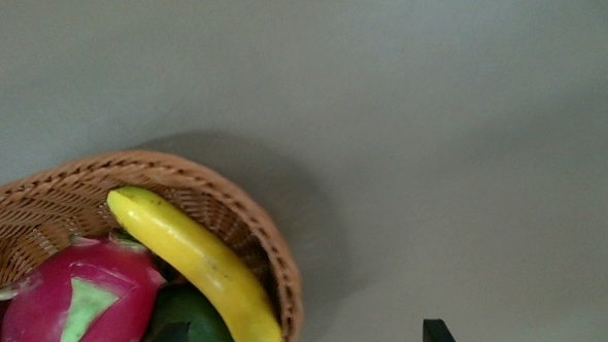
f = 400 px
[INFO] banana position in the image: (x=201, y=264)
